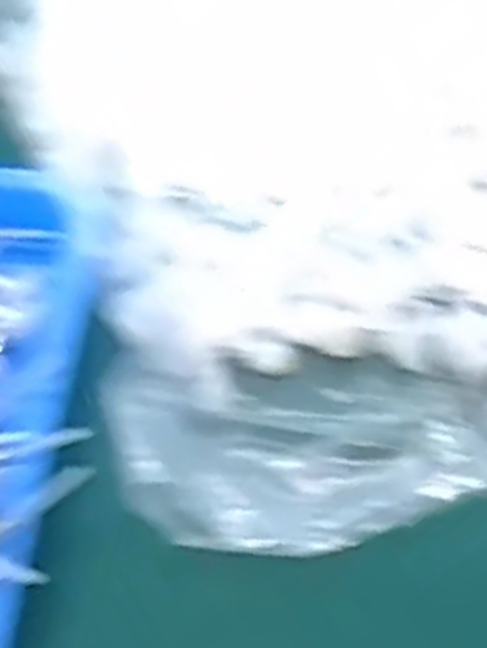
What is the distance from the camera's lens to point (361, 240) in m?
0.51

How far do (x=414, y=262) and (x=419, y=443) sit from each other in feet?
0.30

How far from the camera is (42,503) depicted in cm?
41.9

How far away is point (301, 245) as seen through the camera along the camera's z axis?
0.51 meters

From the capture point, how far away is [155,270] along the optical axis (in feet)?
1.63

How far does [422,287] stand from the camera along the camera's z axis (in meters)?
0.48

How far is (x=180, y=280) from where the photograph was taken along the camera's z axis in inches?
19.21

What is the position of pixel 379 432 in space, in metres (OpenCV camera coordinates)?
(0.057, 0.045, 0.452)

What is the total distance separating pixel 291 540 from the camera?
40.5 centimetres

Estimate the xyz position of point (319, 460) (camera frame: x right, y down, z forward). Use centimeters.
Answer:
(3.1, 5.5, 44.2)

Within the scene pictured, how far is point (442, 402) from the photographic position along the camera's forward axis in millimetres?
460

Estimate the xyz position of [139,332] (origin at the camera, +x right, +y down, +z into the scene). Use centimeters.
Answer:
(-4.2, 0.4, 47.1)

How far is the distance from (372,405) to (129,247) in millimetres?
132

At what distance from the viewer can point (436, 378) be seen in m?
0.47
